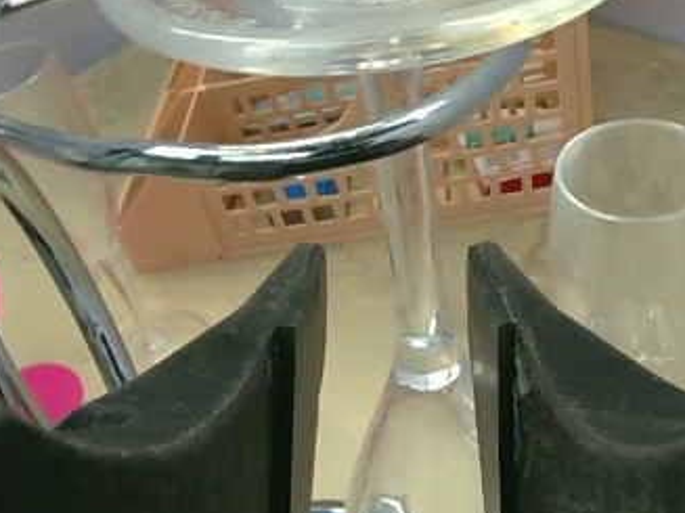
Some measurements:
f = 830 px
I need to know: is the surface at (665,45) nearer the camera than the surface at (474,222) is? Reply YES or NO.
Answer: NO
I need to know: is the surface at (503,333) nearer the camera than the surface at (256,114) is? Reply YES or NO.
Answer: YES
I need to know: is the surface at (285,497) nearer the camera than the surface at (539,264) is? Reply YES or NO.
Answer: YES
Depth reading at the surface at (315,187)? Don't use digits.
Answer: fifty-three centimetres
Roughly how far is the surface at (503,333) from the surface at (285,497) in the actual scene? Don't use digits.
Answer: three centimetres
